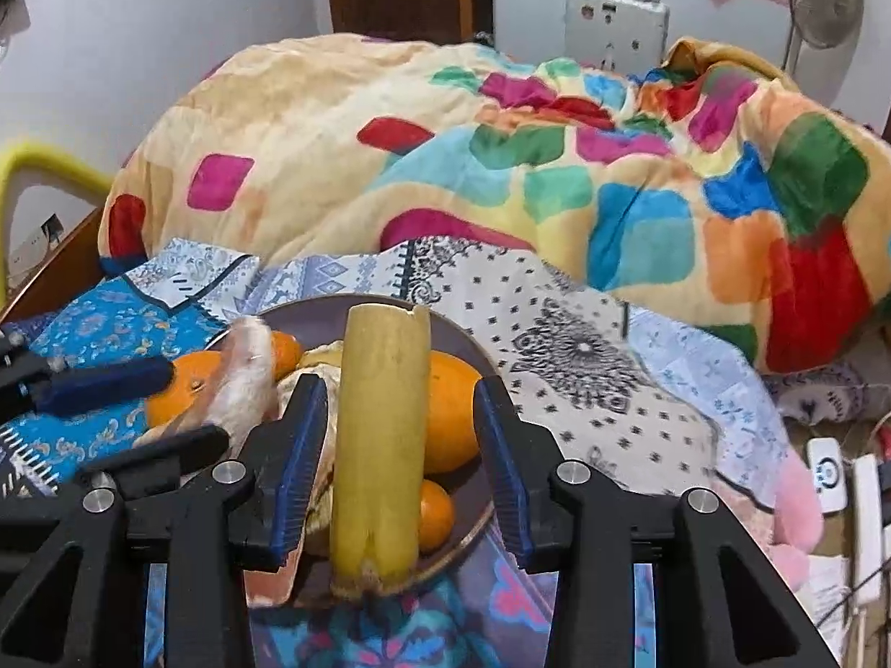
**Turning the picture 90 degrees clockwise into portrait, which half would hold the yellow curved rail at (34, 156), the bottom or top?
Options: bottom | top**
top

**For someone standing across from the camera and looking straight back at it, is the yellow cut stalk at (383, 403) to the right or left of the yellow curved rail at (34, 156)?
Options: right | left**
left

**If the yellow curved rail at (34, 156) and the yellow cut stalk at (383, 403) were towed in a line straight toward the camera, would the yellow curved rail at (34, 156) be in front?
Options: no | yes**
no

